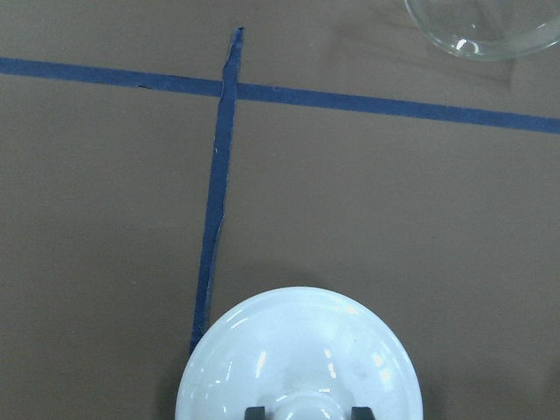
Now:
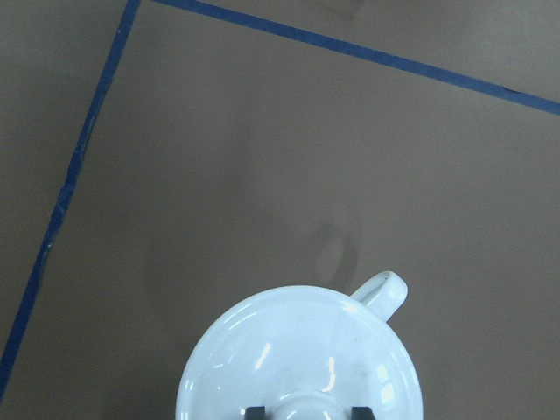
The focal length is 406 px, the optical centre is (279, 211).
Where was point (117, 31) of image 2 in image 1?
[214, 149]
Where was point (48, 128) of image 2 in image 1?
[145, 308]
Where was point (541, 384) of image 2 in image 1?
out of view
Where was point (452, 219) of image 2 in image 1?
out of view
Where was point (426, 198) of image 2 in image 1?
out of view
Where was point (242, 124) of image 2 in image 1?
[416, 247]
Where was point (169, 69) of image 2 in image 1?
[298, 189]
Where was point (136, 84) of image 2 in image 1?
[259, 218]
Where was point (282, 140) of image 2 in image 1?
[472, 258]
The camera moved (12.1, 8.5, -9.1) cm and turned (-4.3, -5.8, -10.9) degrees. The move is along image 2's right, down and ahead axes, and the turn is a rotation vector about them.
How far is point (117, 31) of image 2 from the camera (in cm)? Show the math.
Same point in image 1: (214, 149)
Lens distortion: small
Without the rotation = (214, 149) rotated by (4.3, 5.8, 10.9) degrees = (271, 111)
Disparity in x = 271 - 117 = 154 px
Pixels from centre = 271 - 279 = -8 px
Depth = (focal length * move right - pixels from centre * move ahead) / disparity = (406 * 12.1 - (-8) * (-9.1)) / 154 = (4912.6 - 72.8) / 154 = 4839.8 / 154 = 31.4 cm
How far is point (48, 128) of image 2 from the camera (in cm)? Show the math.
Same point in image 1: (145, 308)
Lens distortion: small
Without the rotation = (145, 308) rotated by (4.3, 5.8, 10.9) degrees = (178, 252)
Disparity in x = 178 - 48 = 130 px
Pixels from centre = 178 - 279 = -101 px
Depth = (focal length * move right - pixels from centre * move ahead) / disparity = (406 * 12.1 - (-101) * (-9.1)) / 130 = (4912.6 - 919.1) / 130 = 3993.5 / 130 = 30.7 cm
